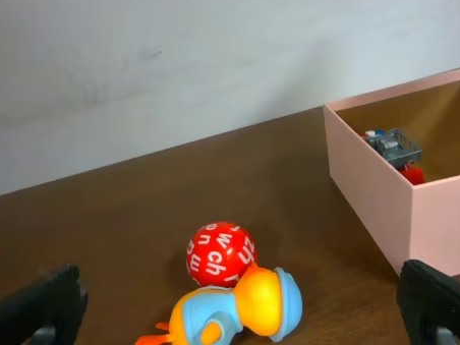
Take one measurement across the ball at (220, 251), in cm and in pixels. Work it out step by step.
Actual size ≈ 6.2 cm
Endpoints: (195, 281), (241, 228)
Size in the image = √((241 - 195)² + (281 - 228)²) = 70 px
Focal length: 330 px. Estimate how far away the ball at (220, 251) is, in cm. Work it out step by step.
Depth = focal length × actual size / size in the image = 330 × 6.2 / 70 = 29.2 cm
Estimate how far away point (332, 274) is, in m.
0.30
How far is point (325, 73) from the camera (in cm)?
63.0
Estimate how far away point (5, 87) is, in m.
0.54
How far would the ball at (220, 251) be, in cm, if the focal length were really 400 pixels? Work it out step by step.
Depth = focal length × actual size / size in the image = 400 × 6.2 / 70 = 35.4 cm
